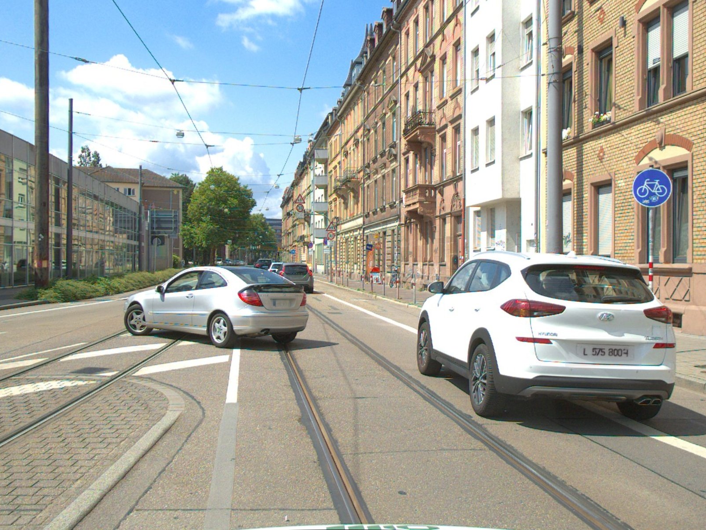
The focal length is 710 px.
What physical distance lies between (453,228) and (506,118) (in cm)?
865

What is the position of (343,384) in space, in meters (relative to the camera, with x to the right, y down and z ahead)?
(-0.11, 1.43, 9.00)

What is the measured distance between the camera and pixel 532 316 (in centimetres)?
647

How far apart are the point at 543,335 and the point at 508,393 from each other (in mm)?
695

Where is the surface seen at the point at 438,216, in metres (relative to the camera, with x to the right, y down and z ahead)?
(4.01, -2.14, 33.26)

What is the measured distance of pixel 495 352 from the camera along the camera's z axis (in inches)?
274

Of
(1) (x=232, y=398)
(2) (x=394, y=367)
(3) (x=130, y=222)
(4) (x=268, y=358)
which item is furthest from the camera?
(3) (x=130, y=222)

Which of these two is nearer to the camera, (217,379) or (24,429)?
(24,429)

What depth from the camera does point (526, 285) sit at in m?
6.78

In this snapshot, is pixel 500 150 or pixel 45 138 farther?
pixel 45 138

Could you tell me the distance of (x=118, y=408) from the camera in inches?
286

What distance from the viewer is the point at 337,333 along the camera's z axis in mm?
15357

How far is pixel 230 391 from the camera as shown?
8.42 metres

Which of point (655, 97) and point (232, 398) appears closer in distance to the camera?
point (232, 398)

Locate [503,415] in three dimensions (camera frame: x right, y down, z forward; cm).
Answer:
(145, 138, 688)

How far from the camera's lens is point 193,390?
8.46m

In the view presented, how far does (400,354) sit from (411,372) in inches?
79.1

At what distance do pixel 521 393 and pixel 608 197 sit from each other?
42.3ft

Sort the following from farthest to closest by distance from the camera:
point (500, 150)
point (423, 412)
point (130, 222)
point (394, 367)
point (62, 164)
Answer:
point (130, 222)
point (62, 164)
point (500, 150)
point (394, 367)
point (423, 412)

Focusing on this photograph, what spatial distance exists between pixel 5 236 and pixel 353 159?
101ft

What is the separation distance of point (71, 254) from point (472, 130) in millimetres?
27456

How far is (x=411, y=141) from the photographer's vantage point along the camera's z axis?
36.4 meters

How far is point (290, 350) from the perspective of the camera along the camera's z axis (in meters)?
12.5
